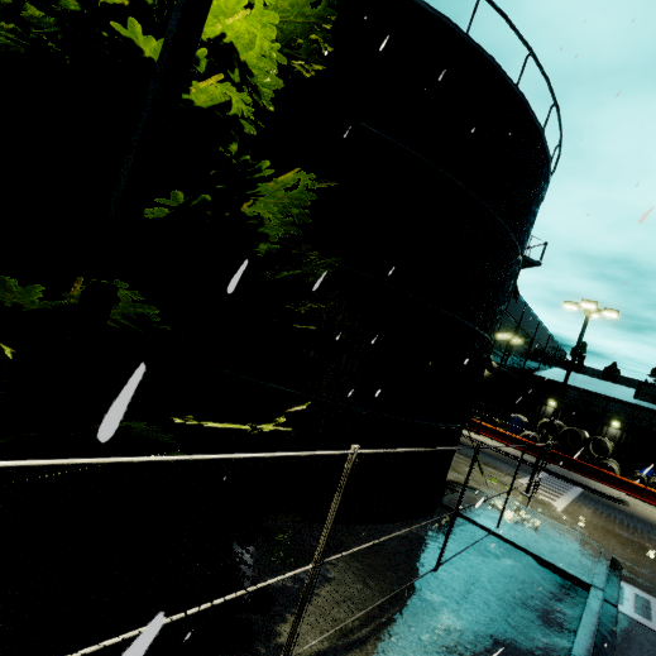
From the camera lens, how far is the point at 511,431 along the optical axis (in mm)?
40573

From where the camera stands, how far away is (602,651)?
7777 millimetres

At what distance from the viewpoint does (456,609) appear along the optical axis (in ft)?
25.3

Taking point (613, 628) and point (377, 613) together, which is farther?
point (613, 628)

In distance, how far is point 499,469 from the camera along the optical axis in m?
24.5

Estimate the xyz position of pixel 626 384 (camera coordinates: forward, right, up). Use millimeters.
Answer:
(71435, 55956, -10865)

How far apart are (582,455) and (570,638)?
3766 cm

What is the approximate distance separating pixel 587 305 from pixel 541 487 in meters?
11.6

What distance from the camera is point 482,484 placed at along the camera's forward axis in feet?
61.2

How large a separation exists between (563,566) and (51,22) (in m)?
15.5

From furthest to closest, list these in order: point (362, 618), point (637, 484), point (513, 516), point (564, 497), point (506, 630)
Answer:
point (637, 484) > point (564, 497) > point (513, 516) > point (506, 630) > point (362, 618)

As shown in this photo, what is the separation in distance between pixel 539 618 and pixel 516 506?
8054 millimetres

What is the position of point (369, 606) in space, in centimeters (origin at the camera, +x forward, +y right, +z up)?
(704, 78, -510)

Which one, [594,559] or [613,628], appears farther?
[594,559]

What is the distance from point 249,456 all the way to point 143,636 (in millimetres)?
3503

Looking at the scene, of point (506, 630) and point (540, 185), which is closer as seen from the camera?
point (506, 630)

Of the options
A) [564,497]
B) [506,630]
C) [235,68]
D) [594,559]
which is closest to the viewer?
[235,68]

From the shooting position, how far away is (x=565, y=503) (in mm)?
20822

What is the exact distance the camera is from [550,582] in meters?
10.8

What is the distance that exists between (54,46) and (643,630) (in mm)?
15865

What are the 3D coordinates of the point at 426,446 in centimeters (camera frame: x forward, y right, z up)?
(1155, 294, -355)

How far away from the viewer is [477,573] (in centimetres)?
952

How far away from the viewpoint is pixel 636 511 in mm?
25292
